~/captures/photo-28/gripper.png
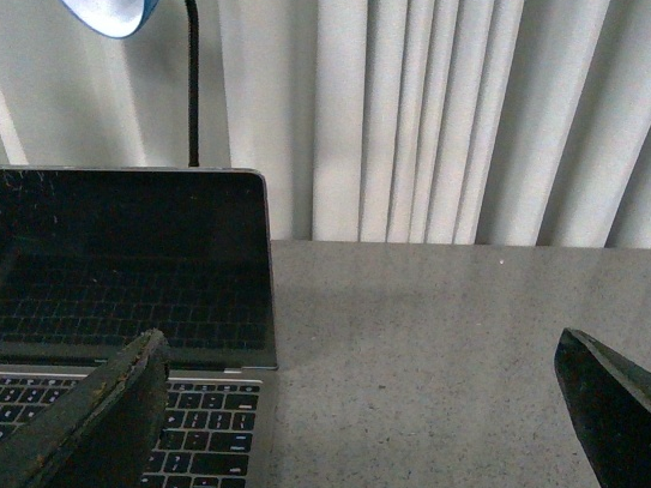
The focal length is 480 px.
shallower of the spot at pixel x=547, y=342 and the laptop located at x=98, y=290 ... the laptop located at x=98, y=290
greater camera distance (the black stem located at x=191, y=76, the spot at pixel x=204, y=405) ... the black stem located at x=191, y=76
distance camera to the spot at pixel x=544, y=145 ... 55.9 cm
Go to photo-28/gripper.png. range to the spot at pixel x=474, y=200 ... 59.8 cm
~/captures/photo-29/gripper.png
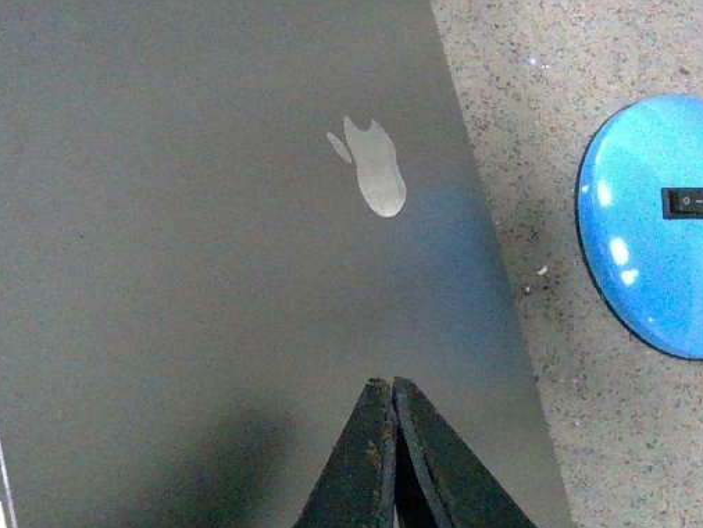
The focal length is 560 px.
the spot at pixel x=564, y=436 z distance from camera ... 25.4 cm
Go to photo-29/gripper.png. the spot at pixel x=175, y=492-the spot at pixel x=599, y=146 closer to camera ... the spot at pixel x=175, y=492
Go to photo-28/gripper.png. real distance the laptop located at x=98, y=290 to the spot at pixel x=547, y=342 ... 41.7 cm
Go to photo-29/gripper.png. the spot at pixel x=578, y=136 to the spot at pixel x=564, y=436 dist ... 15.1 cm
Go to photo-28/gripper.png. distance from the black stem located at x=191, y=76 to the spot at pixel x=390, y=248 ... 31.9 cm
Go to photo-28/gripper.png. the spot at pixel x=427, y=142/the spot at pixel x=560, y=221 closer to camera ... the spot at pixel x=427, y=142
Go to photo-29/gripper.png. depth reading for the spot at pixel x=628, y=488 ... 26.1 cm
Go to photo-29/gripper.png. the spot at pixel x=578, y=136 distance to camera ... 29.1 cm
